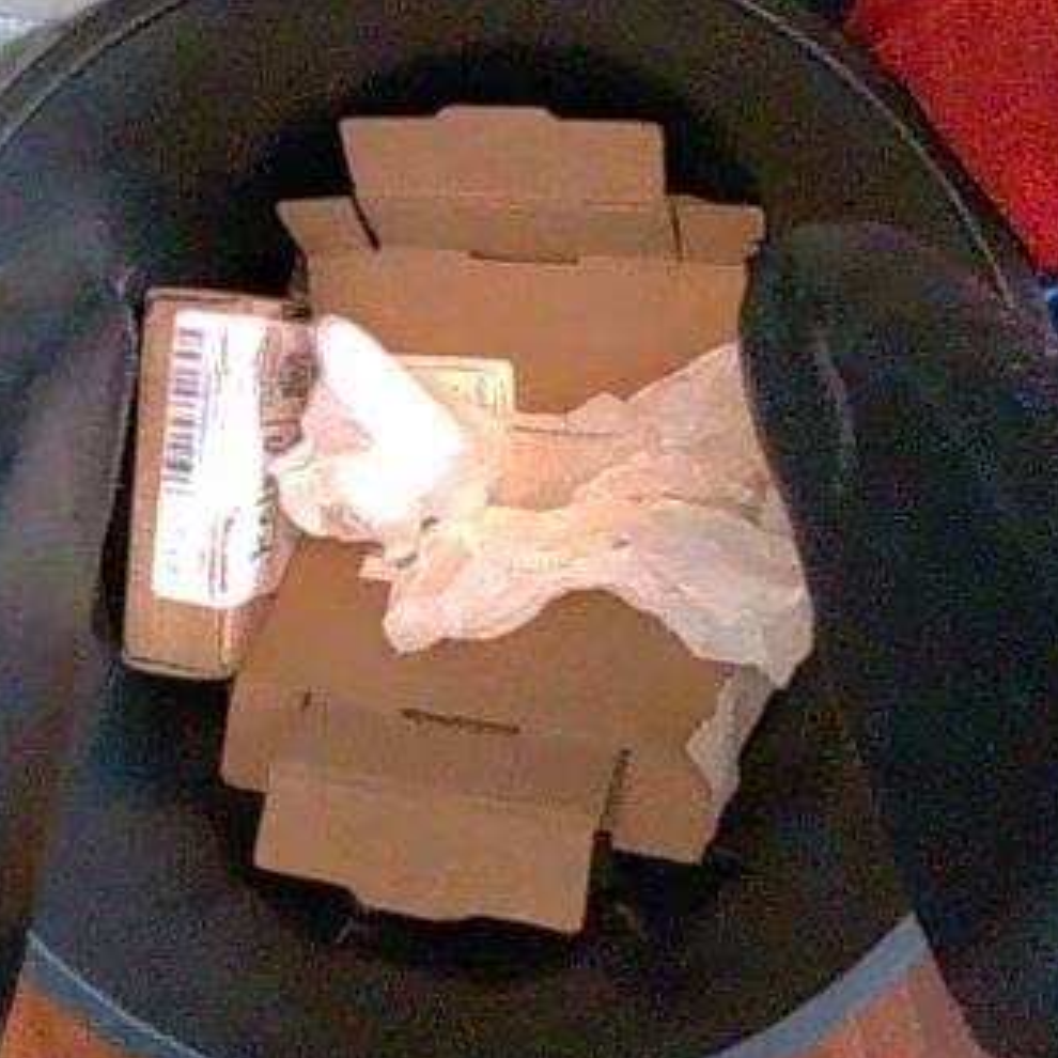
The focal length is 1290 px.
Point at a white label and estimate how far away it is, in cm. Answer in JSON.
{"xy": [245, 370], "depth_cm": 40.8}
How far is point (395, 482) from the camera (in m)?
0.422
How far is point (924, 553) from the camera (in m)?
0.072
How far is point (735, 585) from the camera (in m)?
0.399
